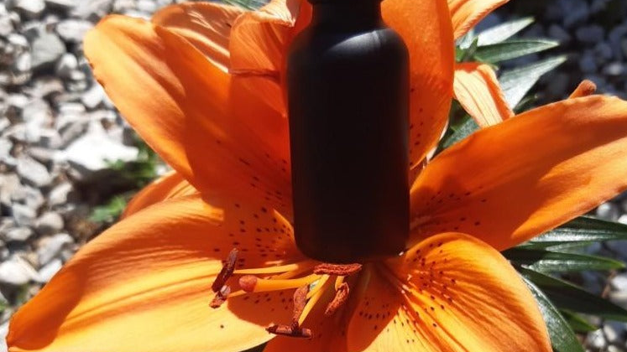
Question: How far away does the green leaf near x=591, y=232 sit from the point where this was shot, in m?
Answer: 0.411 meters

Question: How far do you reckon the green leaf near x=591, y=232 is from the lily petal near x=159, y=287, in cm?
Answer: 17.6 centimeters

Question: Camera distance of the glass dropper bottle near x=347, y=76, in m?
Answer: 0.271 meters

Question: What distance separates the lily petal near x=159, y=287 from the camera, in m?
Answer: 0.301 meters

